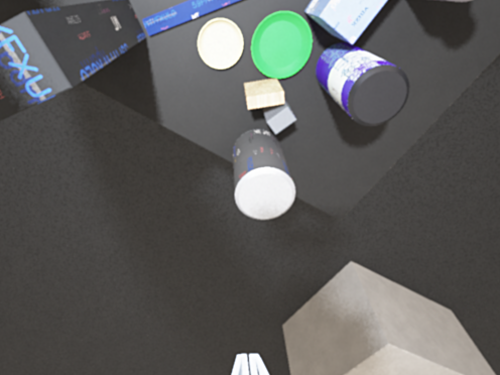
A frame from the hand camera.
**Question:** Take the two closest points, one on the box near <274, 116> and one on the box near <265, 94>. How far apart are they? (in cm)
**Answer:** 0.5 cm

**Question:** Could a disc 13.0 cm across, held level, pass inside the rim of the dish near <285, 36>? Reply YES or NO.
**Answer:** NO

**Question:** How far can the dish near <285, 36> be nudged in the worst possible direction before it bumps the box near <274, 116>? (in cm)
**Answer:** 1.8 cm

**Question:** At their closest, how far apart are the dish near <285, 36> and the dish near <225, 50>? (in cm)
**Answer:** 1.0 cm

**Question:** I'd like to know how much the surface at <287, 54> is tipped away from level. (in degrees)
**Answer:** 0 deg

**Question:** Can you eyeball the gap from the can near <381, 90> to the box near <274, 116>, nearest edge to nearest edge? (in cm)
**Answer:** 4.3 cm

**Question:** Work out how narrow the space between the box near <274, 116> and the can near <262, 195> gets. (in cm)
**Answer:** 1.8 cm

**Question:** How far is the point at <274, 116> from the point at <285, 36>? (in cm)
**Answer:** 9.5 cm

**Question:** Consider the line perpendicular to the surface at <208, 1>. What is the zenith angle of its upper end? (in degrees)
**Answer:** 0 deg

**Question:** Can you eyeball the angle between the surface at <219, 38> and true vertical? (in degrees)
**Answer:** 90 deg

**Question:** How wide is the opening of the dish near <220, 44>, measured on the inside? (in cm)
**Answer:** 4.9 cm

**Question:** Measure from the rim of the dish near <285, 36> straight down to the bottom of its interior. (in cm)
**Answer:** 0.8 cm

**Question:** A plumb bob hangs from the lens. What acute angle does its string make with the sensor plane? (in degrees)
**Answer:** 60 deg

